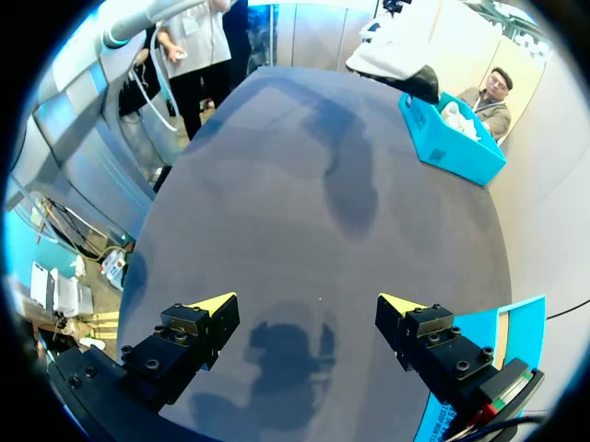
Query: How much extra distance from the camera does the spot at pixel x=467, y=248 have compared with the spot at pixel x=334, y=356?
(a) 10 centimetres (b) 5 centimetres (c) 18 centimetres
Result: (a)
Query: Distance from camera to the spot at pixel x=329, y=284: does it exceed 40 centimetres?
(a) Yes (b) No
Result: (b)
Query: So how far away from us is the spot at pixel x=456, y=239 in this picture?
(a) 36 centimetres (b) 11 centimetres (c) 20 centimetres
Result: (a)
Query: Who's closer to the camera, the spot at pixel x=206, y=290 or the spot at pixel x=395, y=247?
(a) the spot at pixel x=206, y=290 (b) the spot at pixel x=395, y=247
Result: (a)
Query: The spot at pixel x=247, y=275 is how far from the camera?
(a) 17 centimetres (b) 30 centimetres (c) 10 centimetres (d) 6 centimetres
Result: (b)
